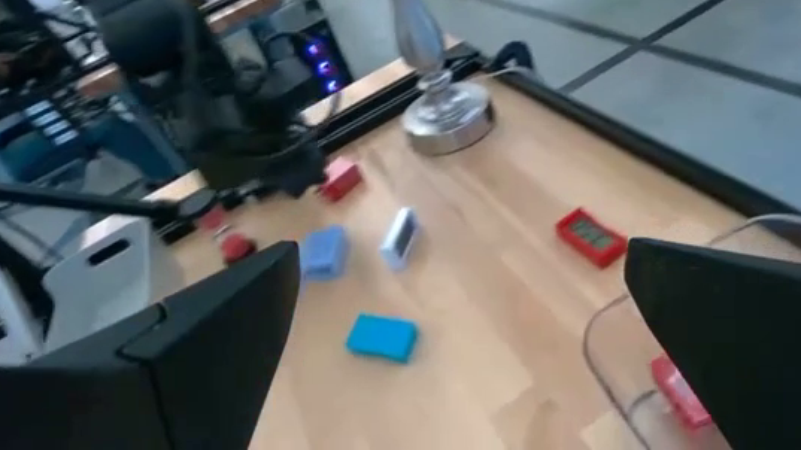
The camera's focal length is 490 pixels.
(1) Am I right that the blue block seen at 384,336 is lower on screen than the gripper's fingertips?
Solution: yes
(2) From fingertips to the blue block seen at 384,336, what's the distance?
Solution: 36 centimetres
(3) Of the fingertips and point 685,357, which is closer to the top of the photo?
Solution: the fingertips
